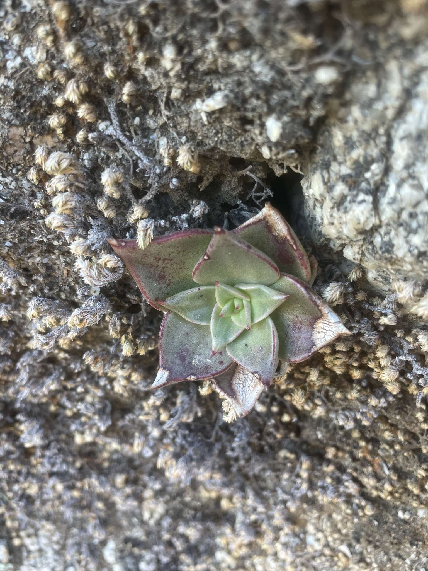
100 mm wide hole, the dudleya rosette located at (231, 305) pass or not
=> Yes
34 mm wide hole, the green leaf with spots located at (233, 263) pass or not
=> Yes
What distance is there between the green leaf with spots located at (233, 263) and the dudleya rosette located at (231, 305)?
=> 12 mm
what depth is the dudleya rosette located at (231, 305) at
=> 136 mm
